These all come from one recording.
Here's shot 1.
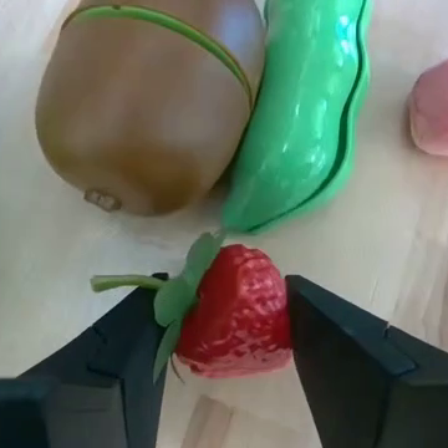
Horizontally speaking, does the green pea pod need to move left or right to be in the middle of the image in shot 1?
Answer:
left
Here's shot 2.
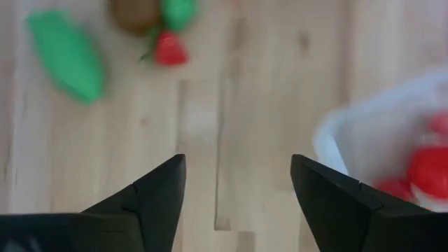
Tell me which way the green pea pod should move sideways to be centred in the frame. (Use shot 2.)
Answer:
right
